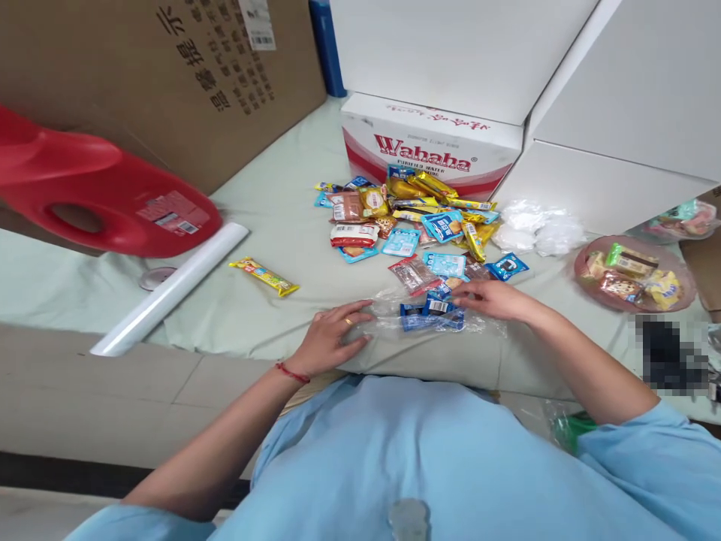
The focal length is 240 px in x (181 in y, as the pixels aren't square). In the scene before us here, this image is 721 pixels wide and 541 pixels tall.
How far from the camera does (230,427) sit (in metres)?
0.305

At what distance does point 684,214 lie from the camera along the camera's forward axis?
34.5cm

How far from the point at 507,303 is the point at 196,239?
56.2cm

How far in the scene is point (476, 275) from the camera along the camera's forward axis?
0.434 metres

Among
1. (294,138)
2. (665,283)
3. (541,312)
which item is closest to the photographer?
(541,312)

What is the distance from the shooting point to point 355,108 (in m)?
0.432

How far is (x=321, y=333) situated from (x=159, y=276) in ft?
1.088

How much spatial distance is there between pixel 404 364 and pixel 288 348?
197 millimetres

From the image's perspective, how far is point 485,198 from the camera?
0.502 meters

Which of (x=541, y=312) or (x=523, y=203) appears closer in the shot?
(x=541, y=312)

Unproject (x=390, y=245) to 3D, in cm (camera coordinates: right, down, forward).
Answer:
(6.4, -6.8, 49.9)

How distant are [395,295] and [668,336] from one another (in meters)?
0.599

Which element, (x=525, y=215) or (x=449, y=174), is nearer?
(x=525, y=215)

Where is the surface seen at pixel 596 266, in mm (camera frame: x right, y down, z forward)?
(494, -11, 395)

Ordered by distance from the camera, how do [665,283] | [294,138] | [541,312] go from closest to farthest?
[541,312] < [665,283] < [294,138]

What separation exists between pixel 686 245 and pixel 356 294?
851 mm

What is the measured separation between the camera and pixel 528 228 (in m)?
0.431

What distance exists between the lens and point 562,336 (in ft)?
0.801

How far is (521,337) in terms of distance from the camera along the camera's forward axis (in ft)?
1.209

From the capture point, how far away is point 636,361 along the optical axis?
0.370 metres

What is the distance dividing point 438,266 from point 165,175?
466mm

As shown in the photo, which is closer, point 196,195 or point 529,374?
point 529,374

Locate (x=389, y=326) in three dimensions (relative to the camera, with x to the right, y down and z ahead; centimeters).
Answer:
(5.2, 13.0, 41.7)
